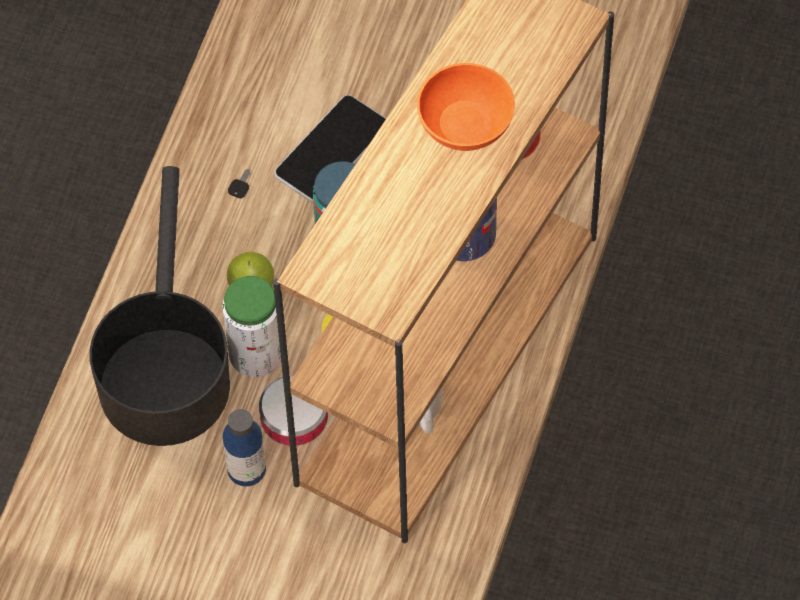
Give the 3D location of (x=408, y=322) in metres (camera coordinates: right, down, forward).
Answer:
(0.009, 0.024, 3.447)

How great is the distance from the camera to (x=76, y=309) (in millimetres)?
5081

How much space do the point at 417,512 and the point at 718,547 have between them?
1.090m

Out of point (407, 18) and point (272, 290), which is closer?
point (272, 290)

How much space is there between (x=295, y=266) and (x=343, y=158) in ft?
2.218

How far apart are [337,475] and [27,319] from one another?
1.284 meters

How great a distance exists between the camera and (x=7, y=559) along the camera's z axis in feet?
12.737

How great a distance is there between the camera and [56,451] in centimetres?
395.2

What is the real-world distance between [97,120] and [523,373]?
1.469 m

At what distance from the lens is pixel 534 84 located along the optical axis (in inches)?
141.41

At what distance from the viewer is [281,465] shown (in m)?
3.938

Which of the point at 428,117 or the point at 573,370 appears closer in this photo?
the point at 428,117

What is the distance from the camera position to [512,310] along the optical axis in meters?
4.021

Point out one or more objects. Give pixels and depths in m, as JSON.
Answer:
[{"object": "bottle", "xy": [244, 449], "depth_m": 3.839}, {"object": "jar", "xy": [251, 326], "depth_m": 3.881}]

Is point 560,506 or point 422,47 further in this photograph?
point 560,506

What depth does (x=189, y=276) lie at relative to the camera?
4.069 m

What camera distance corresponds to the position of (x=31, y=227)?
515.5 centimetres

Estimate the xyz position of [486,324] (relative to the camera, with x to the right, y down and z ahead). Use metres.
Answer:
(0.109, 0.031, 4.011)
